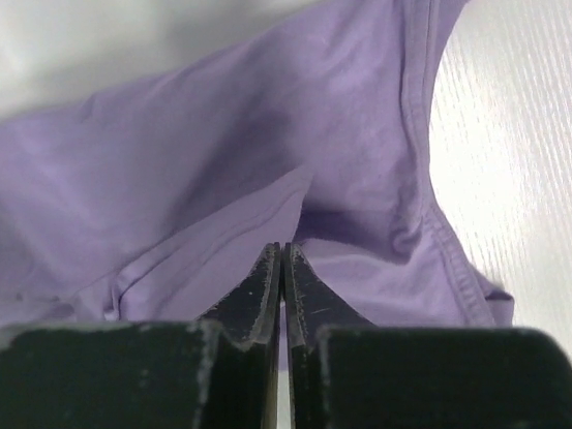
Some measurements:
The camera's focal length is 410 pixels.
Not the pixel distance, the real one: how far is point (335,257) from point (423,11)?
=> Approximately 14.0 cm.
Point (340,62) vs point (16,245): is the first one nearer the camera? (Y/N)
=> Y.
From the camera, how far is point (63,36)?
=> Approximately 23.1 cm.
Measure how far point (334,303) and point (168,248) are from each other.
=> Approximately 19.4 cm.
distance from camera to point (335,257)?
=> Approximately 23.9 cm.
